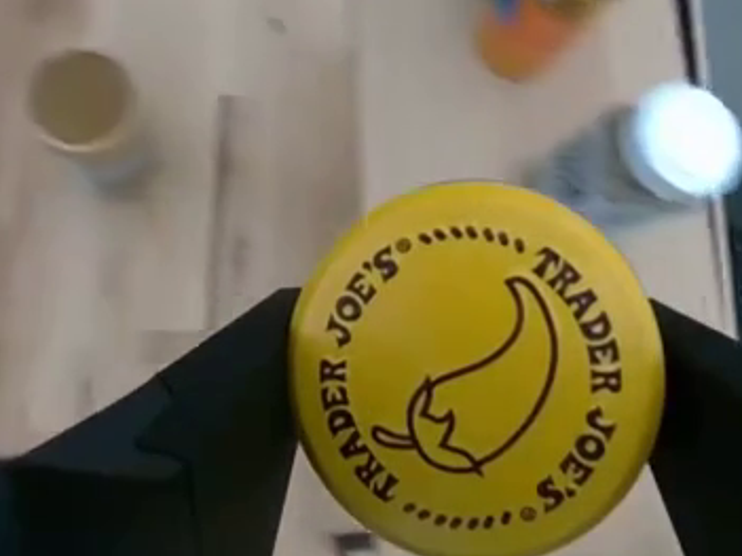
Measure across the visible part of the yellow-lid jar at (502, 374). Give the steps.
True size ≈ 4.6 cm
Endpoints: (290, 374), (664, 374)
Size in pixels = 664 - 290 = 374 px
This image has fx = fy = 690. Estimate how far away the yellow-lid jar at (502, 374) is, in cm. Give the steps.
Distance from the camera = focal length * true size / size in pixels = 690 * 4.6 / 374 = 8.5 cm
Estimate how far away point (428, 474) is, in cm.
8.3
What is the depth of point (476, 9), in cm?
37.8
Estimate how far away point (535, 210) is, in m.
0.084
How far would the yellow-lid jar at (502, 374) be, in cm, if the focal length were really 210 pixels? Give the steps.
Distance from the camera = focal length * true size / size in pixels = 210 * 4.6 / 374 = 2.6 cm
